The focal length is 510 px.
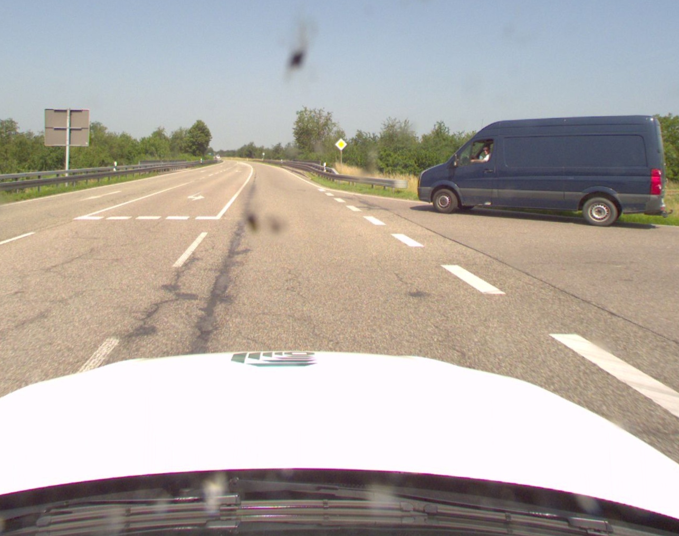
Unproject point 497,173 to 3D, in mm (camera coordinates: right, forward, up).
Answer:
(4050, 13923, 2502)

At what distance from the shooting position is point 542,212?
48.6ft

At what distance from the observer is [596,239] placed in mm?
10095

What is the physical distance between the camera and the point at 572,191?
1316cm

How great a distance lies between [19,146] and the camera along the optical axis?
6884 centimetres

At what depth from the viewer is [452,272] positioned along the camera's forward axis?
6.96 m

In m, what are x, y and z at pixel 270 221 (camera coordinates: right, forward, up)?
(-1.55, 11.18, 0.99)

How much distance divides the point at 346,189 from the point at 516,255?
45.3ft

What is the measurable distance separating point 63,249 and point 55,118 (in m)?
22.2

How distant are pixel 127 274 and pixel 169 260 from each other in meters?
0.81

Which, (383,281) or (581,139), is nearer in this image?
(383,281)

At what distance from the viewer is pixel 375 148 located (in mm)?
70585

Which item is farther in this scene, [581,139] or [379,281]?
[581,139]

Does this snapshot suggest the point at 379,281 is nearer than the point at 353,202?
Yes

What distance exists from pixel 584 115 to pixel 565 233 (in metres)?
4.16

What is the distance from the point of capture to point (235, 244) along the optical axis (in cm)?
856

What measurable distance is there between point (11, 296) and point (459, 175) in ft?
38.6

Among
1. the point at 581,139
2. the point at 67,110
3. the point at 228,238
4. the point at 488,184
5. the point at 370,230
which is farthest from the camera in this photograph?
the point at 67,110

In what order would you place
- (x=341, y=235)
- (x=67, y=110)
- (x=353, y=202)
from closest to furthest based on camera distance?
(x=341, y=235) < (x=353, y=202) < (x=67, y=110)

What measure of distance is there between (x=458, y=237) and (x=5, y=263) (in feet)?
24.5

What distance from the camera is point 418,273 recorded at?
6720mm

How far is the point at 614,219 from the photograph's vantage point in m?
13.6

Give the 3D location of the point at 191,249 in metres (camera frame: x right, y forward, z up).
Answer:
(-2.35, 7.92, 0.26)
